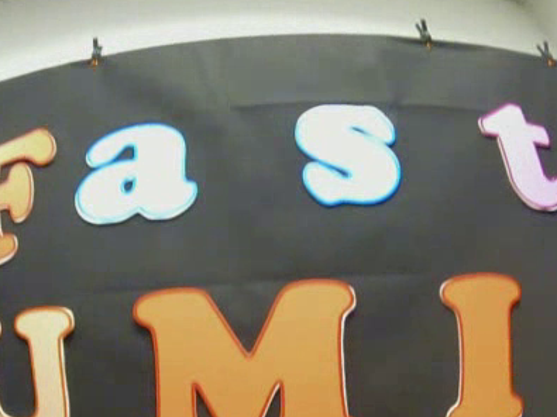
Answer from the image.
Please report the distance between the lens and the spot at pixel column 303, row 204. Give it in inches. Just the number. 29.9
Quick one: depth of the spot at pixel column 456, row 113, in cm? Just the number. 84.6
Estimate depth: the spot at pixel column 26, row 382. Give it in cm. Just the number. 67.4
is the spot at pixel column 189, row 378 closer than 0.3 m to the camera Nope.
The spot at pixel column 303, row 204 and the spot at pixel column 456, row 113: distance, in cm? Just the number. 39.5
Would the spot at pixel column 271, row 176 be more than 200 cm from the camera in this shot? Nope.
